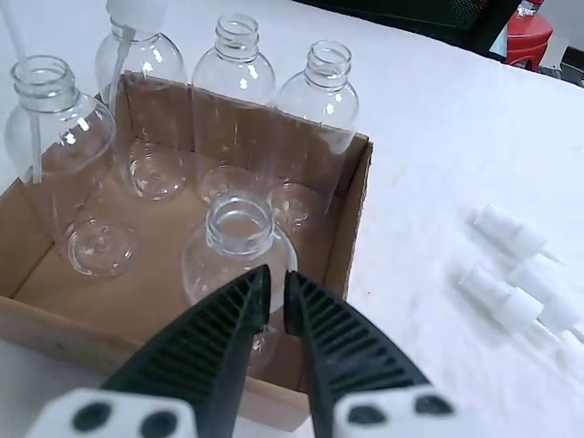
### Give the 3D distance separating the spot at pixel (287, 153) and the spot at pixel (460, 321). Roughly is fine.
roughly 14cm

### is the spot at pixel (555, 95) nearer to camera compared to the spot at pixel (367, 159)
No

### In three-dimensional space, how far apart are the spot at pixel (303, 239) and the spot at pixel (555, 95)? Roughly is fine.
It's about 32cm.

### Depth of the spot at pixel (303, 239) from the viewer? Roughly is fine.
26cm from the camera.

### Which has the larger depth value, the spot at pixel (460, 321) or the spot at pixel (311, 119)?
the spot at pixel (460, 321)

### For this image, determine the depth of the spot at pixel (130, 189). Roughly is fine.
Depth: 27cm.

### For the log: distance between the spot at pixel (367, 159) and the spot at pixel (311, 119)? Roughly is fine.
About 5cm apart.

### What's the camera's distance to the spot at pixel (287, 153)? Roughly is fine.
It's about 24cm away.

